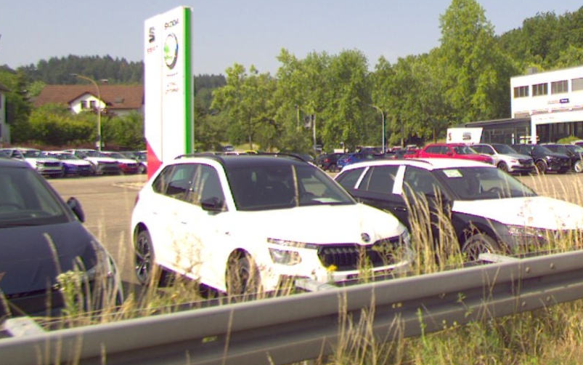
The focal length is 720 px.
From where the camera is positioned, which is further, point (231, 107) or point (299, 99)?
point (299, 99)

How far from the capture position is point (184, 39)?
82.2 ft

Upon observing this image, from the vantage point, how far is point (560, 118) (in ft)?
215

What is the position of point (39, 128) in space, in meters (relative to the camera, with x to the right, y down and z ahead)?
(-22.34, -4.88, 69.82)

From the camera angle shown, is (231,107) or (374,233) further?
(231,107)

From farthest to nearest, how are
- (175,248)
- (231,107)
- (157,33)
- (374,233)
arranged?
(231,107) > (157,33) > (175,248) > (374,233)

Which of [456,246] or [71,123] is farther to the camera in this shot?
[71,123]

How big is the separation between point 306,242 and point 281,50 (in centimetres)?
6946

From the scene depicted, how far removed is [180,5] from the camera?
82.2 feet

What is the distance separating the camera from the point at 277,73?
243ft

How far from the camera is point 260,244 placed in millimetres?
6701

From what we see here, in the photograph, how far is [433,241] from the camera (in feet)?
28.9

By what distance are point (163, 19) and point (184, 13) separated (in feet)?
5.70

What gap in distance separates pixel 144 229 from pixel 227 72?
61.0m

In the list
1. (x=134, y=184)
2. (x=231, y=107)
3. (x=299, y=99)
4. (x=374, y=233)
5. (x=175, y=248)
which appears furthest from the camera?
(x=299, y=99)

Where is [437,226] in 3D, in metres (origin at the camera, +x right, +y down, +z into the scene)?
(1.81, 0.52, 8.75)

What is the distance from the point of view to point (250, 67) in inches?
2700

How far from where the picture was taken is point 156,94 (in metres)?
27.4

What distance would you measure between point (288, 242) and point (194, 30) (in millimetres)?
19744

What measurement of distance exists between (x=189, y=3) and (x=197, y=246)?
1856 cm

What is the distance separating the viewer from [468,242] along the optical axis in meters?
8.36

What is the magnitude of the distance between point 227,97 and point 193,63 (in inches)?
1622

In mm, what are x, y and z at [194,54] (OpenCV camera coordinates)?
(-3223, -4225, 25208)
